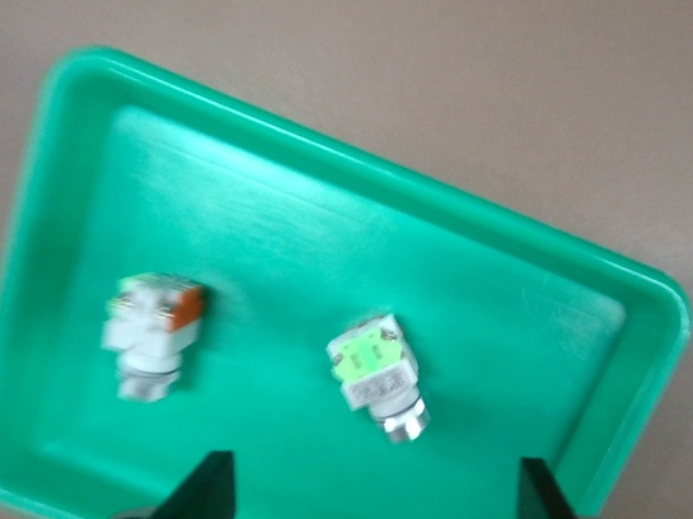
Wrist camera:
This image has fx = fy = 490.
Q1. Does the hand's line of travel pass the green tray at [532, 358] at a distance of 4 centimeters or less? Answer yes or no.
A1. No.

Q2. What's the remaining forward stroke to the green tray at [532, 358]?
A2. About 11.5 centimeters.

